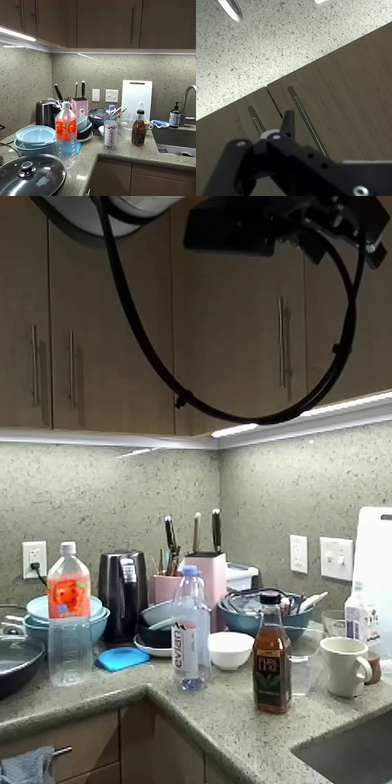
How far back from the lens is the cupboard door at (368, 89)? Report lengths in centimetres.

approximately 41.0 centimeters

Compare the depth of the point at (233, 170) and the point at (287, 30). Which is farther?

the point at (287, 30)

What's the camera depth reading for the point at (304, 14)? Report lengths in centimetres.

approximately 71.9 centimeters

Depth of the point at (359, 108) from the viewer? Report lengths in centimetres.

approximately 41.0 centimeters

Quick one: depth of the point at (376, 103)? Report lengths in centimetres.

approximately 40.9 centimeters

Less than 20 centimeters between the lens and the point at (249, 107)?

no

